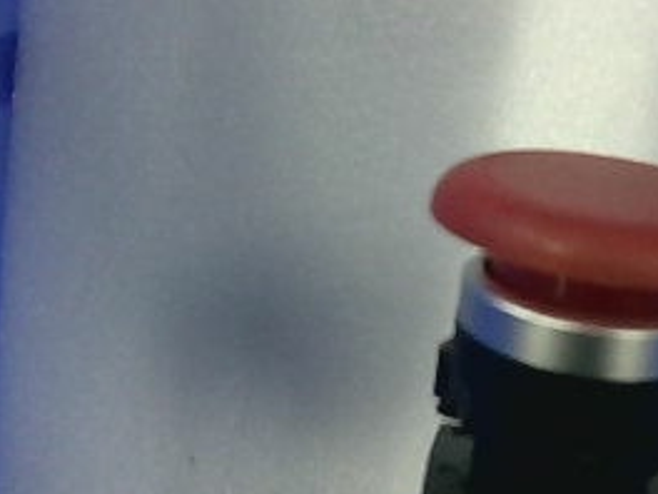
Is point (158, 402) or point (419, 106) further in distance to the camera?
point (158, 402)

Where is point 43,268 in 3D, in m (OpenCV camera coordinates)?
(-0.047, 0.003, 0.197)

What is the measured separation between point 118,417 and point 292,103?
2.48 inches

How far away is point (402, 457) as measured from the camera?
0.198m

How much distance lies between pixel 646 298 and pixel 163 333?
9.3 centimetres

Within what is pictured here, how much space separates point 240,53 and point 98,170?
0.100ft

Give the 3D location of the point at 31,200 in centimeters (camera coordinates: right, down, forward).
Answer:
(-4.8, -0.8, 19.4)

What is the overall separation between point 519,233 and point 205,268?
7.6 cm

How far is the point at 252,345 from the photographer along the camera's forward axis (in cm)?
19.6

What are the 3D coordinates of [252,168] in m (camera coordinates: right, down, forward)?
(-0.012, -0.013, 0.187)

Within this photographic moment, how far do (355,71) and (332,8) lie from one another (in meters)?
0.010

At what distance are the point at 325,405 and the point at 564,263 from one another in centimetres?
7.9

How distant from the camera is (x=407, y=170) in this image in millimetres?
184

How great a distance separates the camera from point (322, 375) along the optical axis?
0.196 metres

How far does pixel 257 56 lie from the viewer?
0.182 metres

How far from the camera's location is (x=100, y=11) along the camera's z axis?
0.183 m

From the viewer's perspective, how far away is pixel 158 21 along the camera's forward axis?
18.3 cm

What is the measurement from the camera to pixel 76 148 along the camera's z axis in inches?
7.49

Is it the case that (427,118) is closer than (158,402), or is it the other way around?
(427,118)

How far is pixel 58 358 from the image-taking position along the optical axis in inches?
7.92
